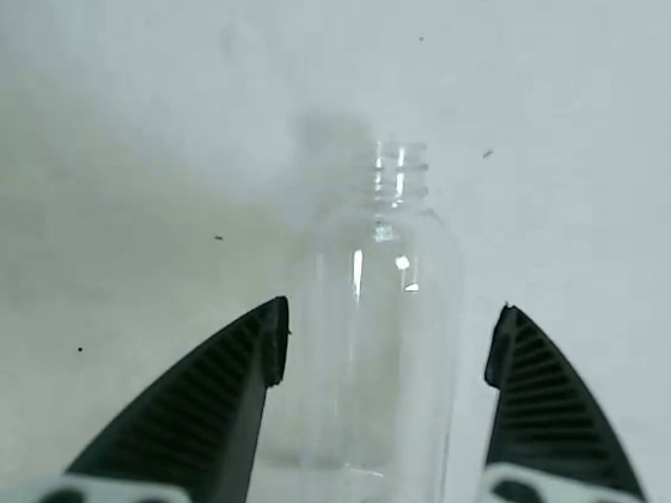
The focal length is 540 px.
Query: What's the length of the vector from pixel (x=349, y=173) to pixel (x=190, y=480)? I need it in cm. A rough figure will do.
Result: 9
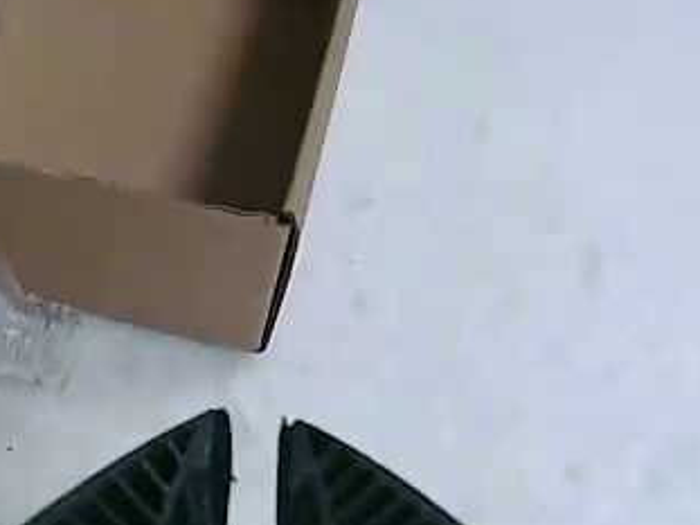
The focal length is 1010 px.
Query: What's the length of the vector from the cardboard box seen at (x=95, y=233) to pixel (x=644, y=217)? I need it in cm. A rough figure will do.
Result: 16
